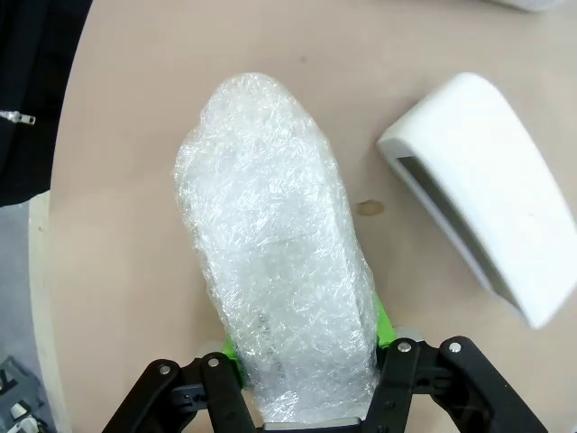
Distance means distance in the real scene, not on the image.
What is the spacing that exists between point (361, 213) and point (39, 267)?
1729 millimetres

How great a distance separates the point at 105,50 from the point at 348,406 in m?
0.266

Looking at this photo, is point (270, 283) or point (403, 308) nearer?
point (270, 283)

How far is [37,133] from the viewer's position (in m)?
0.285

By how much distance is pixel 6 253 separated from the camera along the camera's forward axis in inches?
52.97

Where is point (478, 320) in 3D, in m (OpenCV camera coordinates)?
(0.139, 0.074, 0.202)

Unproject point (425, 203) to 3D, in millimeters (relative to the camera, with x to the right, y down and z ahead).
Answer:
(80, -9, 179)

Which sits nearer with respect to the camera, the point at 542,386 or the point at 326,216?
the point at 326,216

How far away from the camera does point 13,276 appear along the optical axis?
1.365 m

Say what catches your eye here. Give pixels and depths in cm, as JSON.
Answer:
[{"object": "wrapped clock", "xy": [276, 235], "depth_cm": 9.8}]

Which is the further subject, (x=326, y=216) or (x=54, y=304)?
(x=54, y=304)

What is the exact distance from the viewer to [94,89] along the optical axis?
0.199 metres

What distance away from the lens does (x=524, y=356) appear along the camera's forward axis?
0.670 feet

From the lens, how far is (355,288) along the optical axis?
102 millimetres

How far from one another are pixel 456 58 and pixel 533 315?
0.157m

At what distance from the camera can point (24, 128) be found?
25.8cm

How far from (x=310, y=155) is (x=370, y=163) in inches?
4.17

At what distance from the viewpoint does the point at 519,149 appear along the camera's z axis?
0.371 ft
